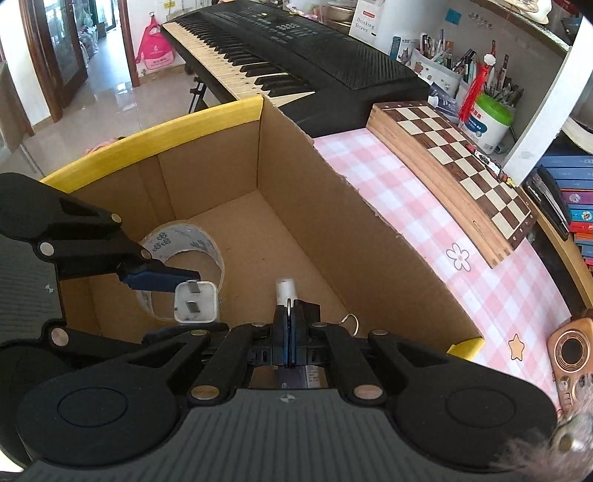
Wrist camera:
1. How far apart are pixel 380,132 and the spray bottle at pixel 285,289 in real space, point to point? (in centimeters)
The actual distance between pixel 380,132 and the spray bottle at pixel 285,289 is close to 30.0 cm.
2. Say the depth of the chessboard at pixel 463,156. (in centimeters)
The camera depth at the chessboard at pixel 463,156 is 33.0 cm.
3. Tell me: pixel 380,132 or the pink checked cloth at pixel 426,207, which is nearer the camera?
Between pixel 380,132 and the pink checked cloth at pixel 426,207, the lens is nearest to the pink checked cloth at pixel 426,207.
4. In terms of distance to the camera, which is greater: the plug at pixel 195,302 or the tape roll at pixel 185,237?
As for the plug at pixel 195,302 and the tape roll at pixel 185,237, the farther away is the tape roll.
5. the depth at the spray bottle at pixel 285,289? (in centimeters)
The distance between the lens and the spray bottle at pixel 285,289 is 22.1 cm.
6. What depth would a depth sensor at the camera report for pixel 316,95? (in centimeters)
The z-distance from the camera to pixel 316,95 is 38.8 cm.
